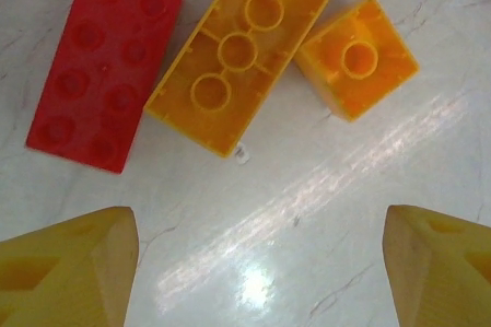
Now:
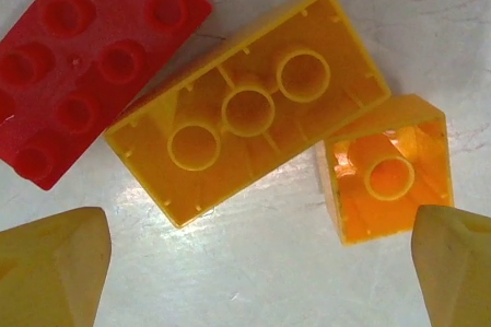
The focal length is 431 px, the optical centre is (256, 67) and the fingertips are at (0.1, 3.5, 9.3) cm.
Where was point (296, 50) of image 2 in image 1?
out of view
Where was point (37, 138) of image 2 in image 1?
[99, 133]
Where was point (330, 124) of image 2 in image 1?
[298, 36]
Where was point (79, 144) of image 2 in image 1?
[130, 124]
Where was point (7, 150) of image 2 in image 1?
[80, 152]
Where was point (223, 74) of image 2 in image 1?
[209, 34]
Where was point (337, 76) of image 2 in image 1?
[287, 1]
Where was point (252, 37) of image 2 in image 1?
out of view
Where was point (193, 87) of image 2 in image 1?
[192, 49]
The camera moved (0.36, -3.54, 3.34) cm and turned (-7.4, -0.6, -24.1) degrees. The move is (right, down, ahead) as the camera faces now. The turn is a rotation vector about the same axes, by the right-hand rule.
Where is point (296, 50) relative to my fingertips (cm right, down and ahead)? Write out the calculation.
In image 1: out of view, so can't triangulate
Depth by eye ≈ 10.2 cm
Right of the camera = (x - centre x) × depth / focal length = (296 - 256) × 10.2 / 431 = 0.9 cm
Down from the camera = (y - centre y) × depth / focal length = (50 - 67) × 10.2 / 431 = -0.4 cm
From the fingertips = (right, down, depth) - fingertips = (0.9, -0.4, 10.2) - (0.1, 3.5, 9.3) = (0.8, -3.9, 0.9) cm
Between the fingers? no
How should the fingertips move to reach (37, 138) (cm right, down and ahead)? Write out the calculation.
In image 1: (99, 133)
Lens distortion: small
Corrected for the turn = (99, 133) rotated by (7.4, 0.6, 24.1) degrees = (103, 10)
Disparity in y = 10 - 138 = -128 px
Pixels from centre = 10 - 67 = -57 px
Depth = (focal length × move down - pixels from centre × move ahead) / disparity = (431 × (-3.54) - (-57) × 3.34) / (-128) = (-1525.74 - (-190.38)) / (-128) = -1335.36 / (-128) = 10.4 cm
Right of the camera = (x - centre x) × depth / focal length = (37 - 256) × 10.4 / 431 = -5.3 cm
Down from the camera = (y - centre y) × depth / focal length = (138 - 67) × 10.4 / 431 = 1.7 cm
From the fingertips = (right, down, depth) - fingertips = (-5.3, 1.7, 10.4) - (0.1, 3.5, 9.3) = (-5.4, -1.8, 1.1) cm
Between the fingers? no
